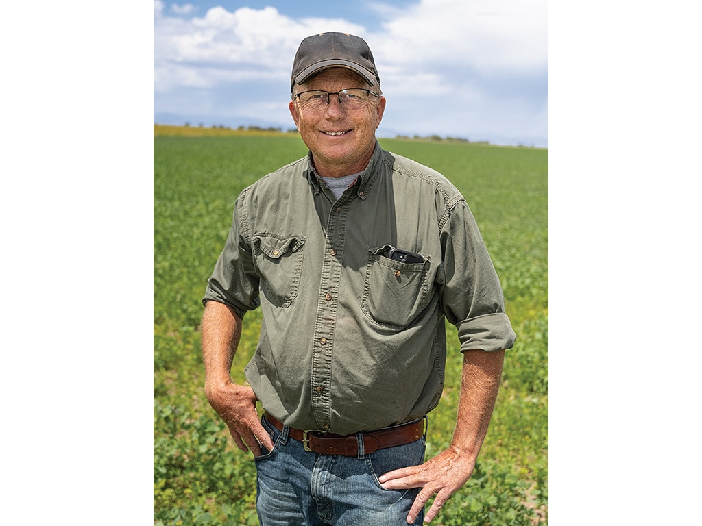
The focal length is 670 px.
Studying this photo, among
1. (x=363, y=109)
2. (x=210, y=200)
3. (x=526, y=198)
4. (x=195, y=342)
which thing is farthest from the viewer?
(x=526, y=198)

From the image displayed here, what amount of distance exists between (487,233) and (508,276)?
515cm

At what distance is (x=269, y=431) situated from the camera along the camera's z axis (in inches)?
90.3

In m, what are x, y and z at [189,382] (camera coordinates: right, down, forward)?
(-1.42, 1.05, 5.88)

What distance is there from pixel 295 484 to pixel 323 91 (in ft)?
4.18

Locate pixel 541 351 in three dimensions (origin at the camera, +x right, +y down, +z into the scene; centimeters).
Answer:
(188, 87, 661)

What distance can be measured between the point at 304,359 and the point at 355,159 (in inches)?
25.5

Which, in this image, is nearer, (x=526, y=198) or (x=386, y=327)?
(x=386, y=327)

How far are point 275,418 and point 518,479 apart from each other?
2.65 meters

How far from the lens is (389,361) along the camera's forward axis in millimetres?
2047

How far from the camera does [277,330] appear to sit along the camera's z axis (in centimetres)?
217

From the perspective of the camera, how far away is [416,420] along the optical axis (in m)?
2.19

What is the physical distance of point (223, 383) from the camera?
233 cm

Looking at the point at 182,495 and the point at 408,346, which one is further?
the point at 182,495

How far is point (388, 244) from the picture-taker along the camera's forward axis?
6.72 ft

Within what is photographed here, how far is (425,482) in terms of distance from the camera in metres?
2.13

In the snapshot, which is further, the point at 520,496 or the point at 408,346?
the point at 520,496

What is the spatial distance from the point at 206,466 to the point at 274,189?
105 inches

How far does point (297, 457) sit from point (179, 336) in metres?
5.04

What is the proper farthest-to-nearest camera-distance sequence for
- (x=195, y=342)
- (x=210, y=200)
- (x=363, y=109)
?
(x=210, y=200) > (x=195, y=342) > (x=363, y=109)

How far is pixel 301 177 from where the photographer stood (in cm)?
222

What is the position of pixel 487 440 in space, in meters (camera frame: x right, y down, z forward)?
(1.01, 1.32, 4.96)

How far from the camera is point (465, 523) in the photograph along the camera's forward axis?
3.75m
